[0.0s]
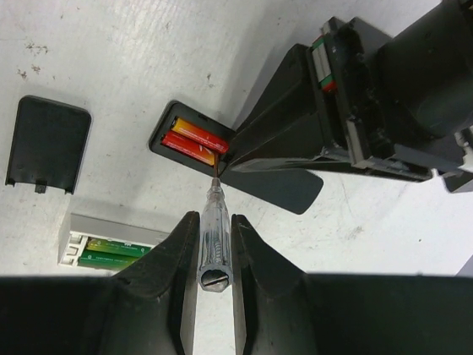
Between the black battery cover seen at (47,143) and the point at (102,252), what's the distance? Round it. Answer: I get 8 centimetres.
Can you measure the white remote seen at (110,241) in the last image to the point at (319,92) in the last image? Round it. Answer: Close to 16 centimetres.
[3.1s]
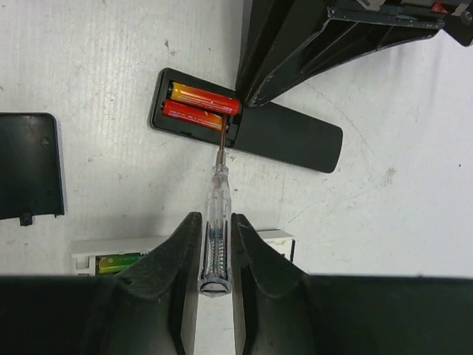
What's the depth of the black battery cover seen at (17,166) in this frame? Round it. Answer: The depth is 17 centimetres.
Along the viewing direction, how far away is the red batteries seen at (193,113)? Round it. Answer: Around 20 centimetres.
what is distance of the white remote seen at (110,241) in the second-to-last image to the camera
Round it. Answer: 22 centimetres from the camera.
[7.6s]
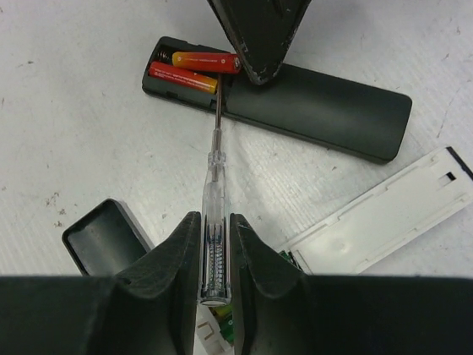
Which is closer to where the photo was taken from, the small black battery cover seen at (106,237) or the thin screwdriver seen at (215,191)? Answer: the thin screwdriver
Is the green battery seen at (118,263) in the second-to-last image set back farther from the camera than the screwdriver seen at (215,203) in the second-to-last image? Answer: yes
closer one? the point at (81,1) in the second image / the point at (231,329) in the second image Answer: Looks like the point at (81,1) in the second image.
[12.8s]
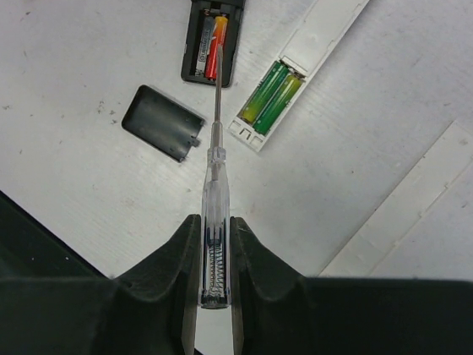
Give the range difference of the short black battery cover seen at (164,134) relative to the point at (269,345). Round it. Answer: 20 centimetres behind.
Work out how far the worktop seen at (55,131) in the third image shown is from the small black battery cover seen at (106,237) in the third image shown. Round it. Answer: approx 8 centimetres
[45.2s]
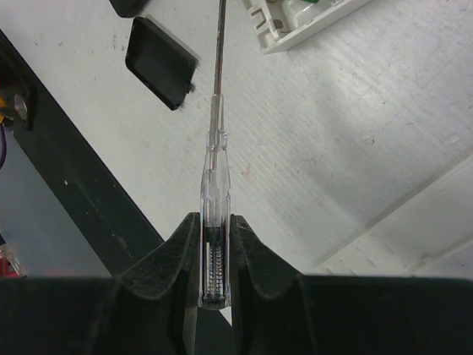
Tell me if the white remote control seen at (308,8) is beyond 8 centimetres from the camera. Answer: yes
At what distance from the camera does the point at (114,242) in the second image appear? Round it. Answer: It's 20 centimetres away.
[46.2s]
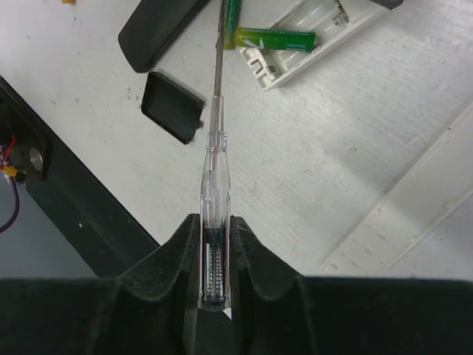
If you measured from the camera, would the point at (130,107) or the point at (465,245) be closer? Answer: The point at (465,245) sits closer.
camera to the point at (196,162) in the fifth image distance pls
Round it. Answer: Roughly 24 centimetres.
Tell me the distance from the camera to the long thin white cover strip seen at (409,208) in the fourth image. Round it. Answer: Roughly 24 centimetres.
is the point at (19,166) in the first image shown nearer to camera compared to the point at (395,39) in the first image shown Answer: no
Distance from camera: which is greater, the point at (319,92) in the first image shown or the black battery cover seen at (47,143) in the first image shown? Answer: The black battery cover seen at (47,143) in the first image shown.
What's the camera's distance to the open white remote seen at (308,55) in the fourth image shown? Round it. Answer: 22 centimetres or so.
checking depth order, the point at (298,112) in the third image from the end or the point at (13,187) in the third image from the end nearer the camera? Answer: Pretty sure it's the point at (298,112) in the third image from the end.
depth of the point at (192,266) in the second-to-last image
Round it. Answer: Depth: 9 centimetres.
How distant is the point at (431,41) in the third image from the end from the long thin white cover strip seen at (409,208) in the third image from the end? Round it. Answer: Looks like 11 centimetres.
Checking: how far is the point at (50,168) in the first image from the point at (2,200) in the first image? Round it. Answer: About 4 centimetres, straight-line.
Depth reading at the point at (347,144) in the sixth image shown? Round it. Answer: Close to 20 centimetres.
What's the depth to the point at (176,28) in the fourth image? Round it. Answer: 25 centimetres.
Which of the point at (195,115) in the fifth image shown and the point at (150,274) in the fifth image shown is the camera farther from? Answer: It's the point at (195,115) in the fifth image shown.
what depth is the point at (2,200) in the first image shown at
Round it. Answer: Roughly 20 centimetres from the viewpoint.
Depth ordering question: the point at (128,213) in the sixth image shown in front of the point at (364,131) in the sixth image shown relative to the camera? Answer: no
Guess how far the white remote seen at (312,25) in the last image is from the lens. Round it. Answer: Looks like 19 centimetres.
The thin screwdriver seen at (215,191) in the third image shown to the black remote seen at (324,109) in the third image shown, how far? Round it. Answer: Straight line: 8 centimetres.
